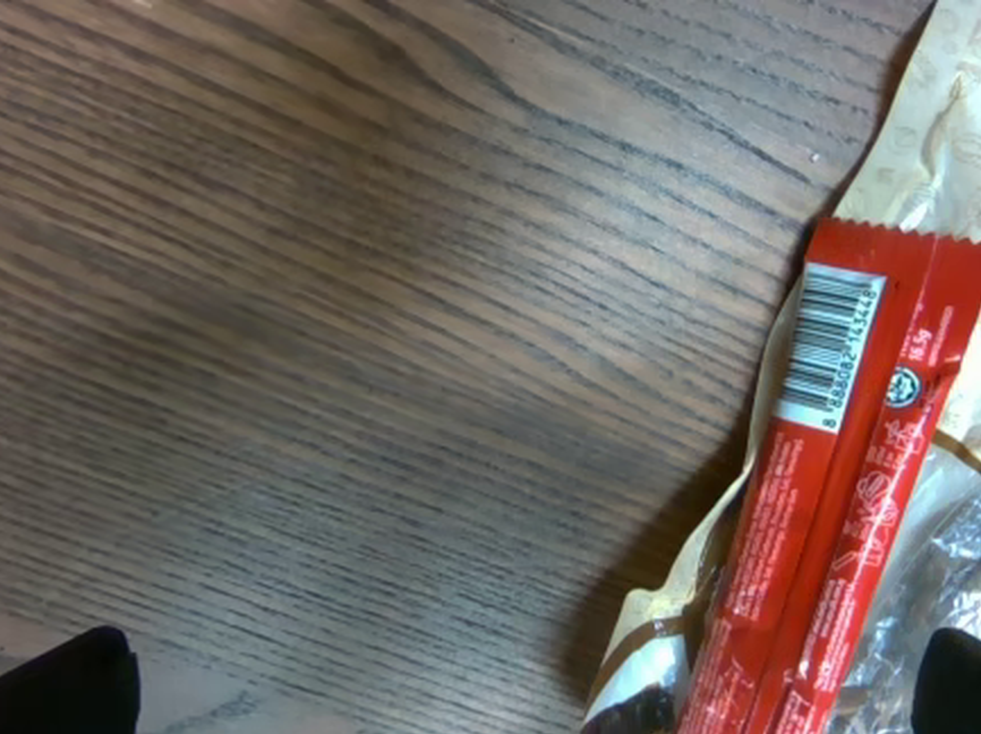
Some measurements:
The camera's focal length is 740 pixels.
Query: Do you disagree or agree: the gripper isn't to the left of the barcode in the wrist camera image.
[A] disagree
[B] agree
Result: [A]
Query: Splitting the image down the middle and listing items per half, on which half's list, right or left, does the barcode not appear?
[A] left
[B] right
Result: [A]
